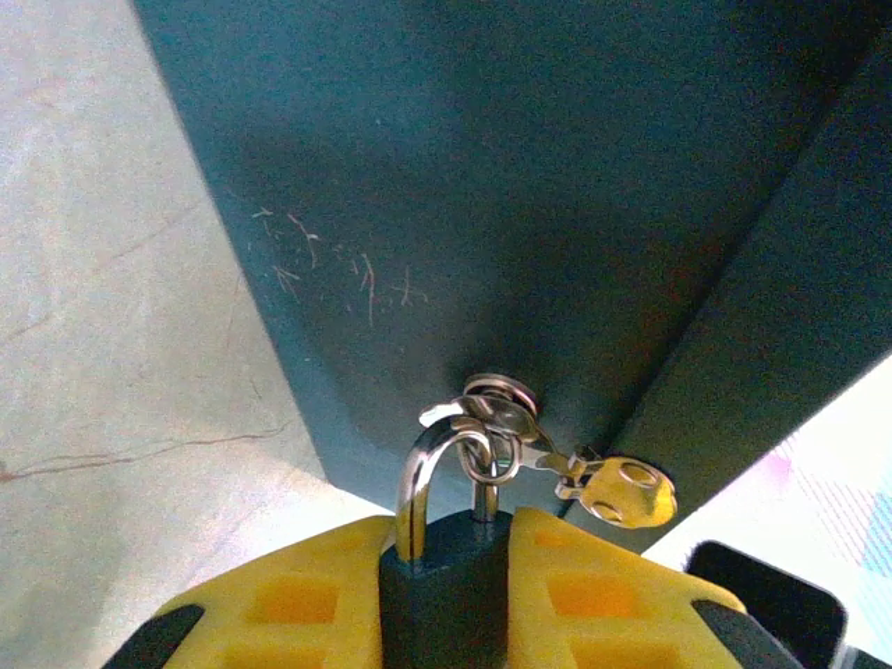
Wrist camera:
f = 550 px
does the padlock @ (446, 602) fall within 10 millimetres of gripper tips
=> No.
